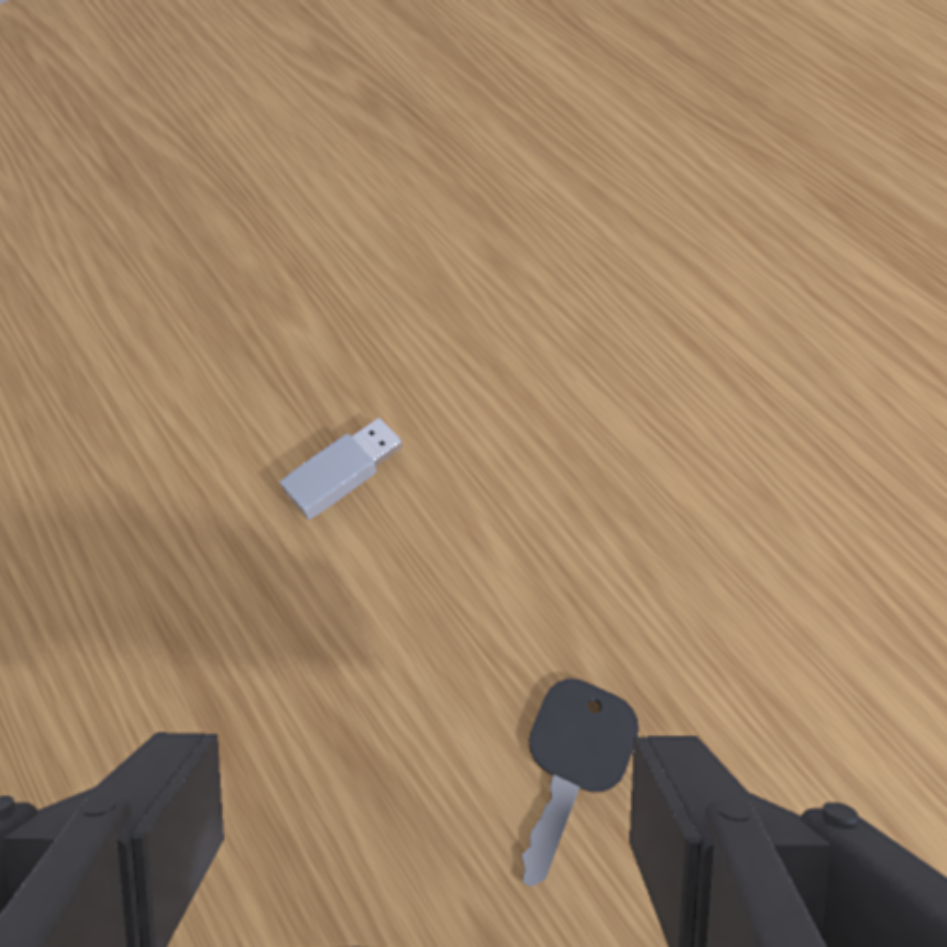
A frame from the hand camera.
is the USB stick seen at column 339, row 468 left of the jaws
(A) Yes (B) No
(A)

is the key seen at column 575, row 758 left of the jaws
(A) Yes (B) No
(B)

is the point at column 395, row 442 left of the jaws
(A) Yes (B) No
(A)

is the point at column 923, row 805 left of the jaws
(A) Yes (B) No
(B)

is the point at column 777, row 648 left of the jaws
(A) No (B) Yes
(A)

